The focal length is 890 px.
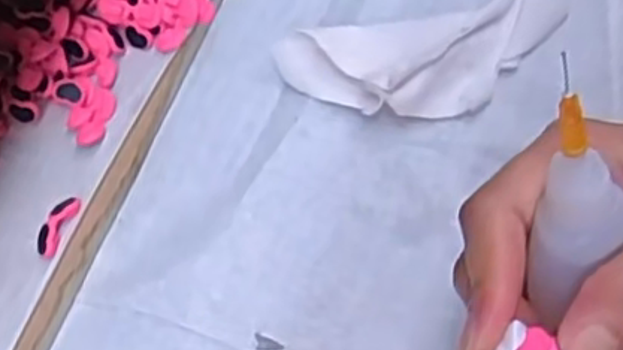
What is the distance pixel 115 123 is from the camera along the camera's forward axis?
1.114ft

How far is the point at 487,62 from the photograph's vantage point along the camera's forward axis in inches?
13.95

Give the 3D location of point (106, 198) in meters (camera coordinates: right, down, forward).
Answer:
(-0.076, 0.009, 0.330)

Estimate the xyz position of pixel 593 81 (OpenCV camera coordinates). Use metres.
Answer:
(0.112, -0.037, 0.353)

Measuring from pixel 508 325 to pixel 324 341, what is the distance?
0.115m

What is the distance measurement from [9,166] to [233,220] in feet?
0.286

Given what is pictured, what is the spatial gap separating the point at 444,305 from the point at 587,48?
0.122 m

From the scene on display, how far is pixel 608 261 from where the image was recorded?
224mm

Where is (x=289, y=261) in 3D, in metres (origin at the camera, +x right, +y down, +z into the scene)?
(-0.008, 0.032, 0.330)

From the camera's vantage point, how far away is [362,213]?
338 mm

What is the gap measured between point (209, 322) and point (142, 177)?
6.3 cm

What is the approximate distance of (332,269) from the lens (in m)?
0.330

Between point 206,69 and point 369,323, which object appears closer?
point 369,323

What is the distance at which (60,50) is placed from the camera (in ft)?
1.113

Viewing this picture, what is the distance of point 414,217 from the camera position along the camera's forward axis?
1.106 ft

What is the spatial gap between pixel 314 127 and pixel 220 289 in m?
0.073

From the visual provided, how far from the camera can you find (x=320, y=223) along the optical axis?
1.103 ft

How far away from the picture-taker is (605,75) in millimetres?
353

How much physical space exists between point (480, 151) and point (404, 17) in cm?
6.4
